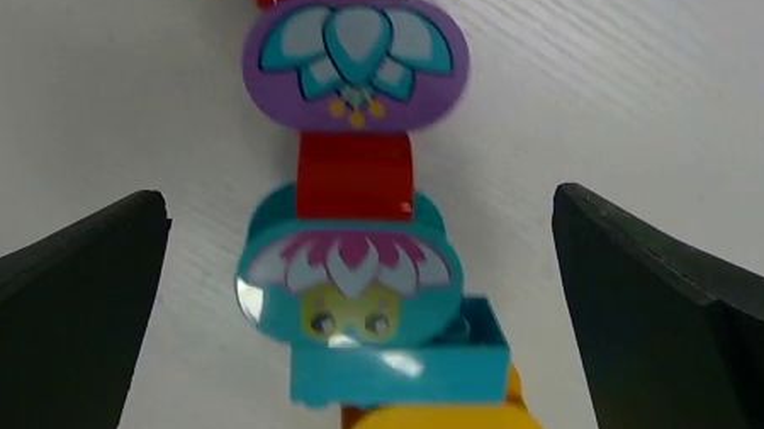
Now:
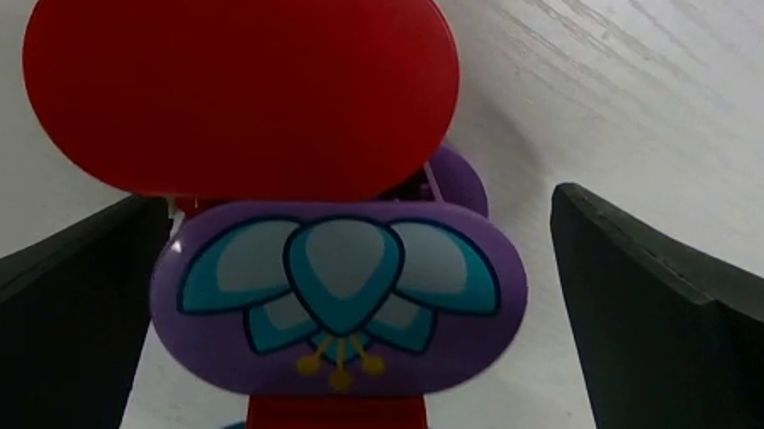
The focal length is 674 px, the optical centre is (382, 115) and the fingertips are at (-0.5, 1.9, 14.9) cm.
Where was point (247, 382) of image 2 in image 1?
[300, 121]
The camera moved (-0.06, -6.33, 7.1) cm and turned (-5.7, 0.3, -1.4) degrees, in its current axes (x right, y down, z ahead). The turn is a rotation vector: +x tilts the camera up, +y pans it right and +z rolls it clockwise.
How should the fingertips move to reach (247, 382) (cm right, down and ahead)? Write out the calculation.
Same point in image 1: (300, 121)
Lens distortion: small
Corrected for the turn = (300, 121) rotated by (5.7, -0.3, 1.4) degrees = (297, 52)
Parallax in y = 52 - 382 = -330 px
Pixels from centre = 52 - 115 = -63 px
Depth = (focal length * move down - pixels from centre * move ahead) / parallax = (674 * (-6.33) - (-63) * 7.1) / (-330) = (-4266.42 - (-447.3)) / (-330) = -3819.12 / (-330) = 11.6 cm
Right of the camera = (x - centre x) * depth / focal length = (247 - 382) * 11.6 / 674 = -2.3 cm
Down from the camera = (y - centre y) * depth / focal length = (382 - 115) * 11.6 / 674 = 4.6 cm
Offset = (right, down, depth) - fingertips = (-2.3, 4.6, 11.6) - (-0.5, 1.9, 14.9) = (-1.8, 2.7, -3.3) cm
Would closing now pinch that exact spot? maybe
